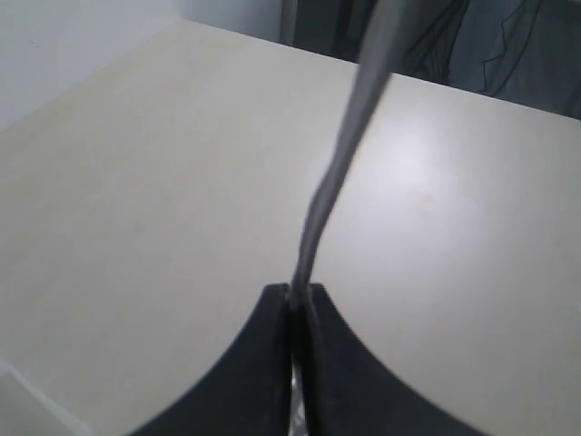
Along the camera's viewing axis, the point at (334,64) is 76.7cm out.
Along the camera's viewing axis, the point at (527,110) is 70.6cm out.
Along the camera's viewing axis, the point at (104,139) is 55.2cm out.
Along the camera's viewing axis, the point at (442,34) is 223.7cm out.
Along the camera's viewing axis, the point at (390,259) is 44.9cm out.
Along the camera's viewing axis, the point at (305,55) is 78.4cm out.
